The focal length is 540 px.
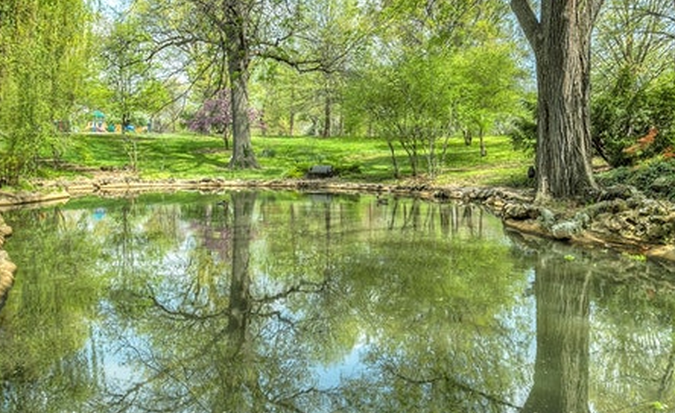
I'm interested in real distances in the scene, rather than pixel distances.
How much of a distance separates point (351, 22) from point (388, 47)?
18.0ft

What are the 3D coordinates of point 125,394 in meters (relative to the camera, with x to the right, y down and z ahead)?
(-1.50, 1.31, 4.11)

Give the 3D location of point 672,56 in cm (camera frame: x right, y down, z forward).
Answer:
(1200, -535, 1813)

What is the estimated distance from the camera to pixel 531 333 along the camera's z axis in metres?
5.09

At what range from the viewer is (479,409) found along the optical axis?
371 centimetres

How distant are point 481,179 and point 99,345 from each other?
1431cm

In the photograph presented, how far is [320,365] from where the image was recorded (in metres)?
4.55

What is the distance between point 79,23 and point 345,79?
9.51 meters

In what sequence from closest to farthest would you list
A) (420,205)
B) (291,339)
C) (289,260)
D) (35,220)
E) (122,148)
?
(291,339) < (289,260) < (35,220) < (420,205) < (122,148)

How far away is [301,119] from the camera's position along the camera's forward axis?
44622mm

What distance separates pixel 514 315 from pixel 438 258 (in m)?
2.65

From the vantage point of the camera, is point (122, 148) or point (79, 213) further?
point (122, 148)

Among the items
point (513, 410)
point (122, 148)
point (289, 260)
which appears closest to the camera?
point (513, 410)

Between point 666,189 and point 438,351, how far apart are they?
8.02 meters

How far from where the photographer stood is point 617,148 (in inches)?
543

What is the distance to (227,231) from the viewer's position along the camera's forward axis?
11163 millimetres

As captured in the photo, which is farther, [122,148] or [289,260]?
[122,148]

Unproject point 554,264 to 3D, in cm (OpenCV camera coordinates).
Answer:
(312, 81, 773)

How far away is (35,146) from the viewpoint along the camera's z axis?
15.2 metres

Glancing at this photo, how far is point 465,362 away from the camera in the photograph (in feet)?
14.7

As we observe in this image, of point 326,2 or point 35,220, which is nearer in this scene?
point 35,220

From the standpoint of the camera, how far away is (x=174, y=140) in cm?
3229

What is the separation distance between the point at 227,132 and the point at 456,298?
2815 centimetres
